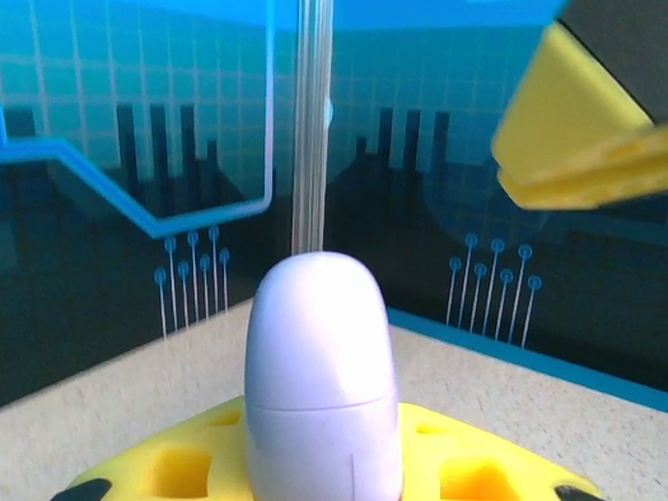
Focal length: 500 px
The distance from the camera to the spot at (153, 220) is 60 cm.
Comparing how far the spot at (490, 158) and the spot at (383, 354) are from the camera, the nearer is the spot at (383, 354).
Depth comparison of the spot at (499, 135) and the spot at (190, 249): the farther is the spot at (190, 249).
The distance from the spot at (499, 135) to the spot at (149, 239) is 53 cm.
